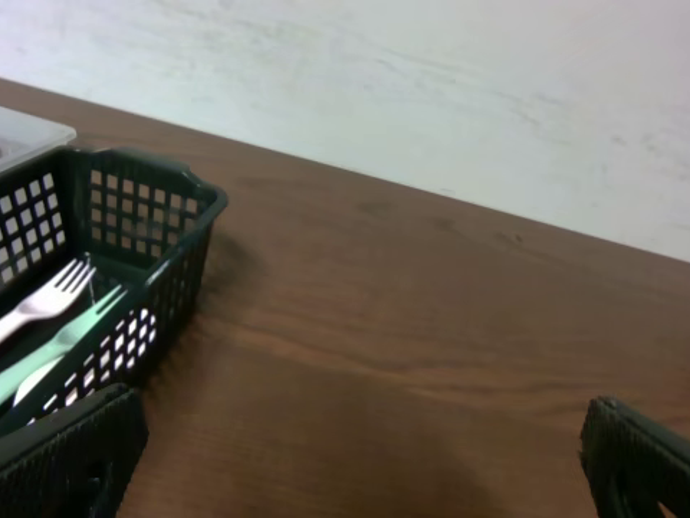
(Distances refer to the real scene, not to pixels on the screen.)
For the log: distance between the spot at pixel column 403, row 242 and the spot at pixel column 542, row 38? The distance is about 0.275 metres.
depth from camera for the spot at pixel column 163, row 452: 0.256 metres from the camera.
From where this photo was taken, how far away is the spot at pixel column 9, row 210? Looks like 0.296 metres.
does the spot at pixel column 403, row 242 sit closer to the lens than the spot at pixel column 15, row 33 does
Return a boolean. True
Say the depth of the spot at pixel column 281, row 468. The spot at pixel column 281, row 468 sits about 0.262 metres away.
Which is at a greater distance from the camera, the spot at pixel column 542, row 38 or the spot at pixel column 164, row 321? I think the spot at pixel column 542, row 38.
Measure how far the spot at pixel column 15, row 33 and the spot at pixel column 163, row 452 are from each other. roughly 0.592 metres
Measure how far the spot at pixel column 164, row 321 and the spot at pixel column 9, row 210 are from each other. Straight line: 0.119 metres.
